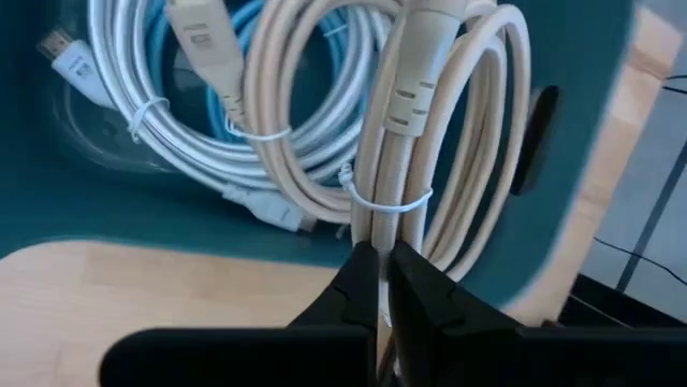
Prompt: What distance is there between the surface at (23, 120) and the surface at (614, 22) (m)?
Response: 0.305 m

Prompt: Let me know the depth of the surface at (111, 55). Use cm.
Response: 16.8 cm

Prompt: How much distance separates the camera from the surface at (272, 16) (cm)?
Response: 13.8 cm

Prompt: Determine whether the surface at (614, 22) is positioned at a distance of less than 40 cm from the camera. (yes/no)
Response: Yes

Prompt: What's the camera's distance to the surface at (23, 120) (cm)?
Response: 18.5 cm

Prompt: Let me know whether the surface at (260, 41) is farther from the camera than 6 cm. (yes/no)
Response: Yes

